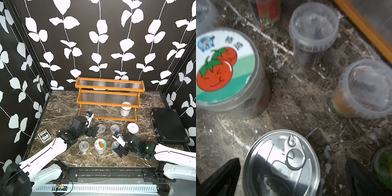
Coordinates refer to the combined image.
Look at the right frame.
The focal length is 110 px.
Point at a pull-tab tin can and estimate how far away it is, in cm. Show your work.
Position in the image: (282, 165)
Endpoints: (244, 162), (318, 162)
Apparent span = 318 − 244 = 74 px
True span ≈ 7.3 cm
Depth = focal length × true span / apparent span = 110 × 7.3 / 74 = 10.9 cm
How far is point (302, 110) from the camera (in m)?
0.19
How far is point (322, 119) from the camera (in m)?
0.18
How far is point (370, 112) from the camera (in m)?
0.12
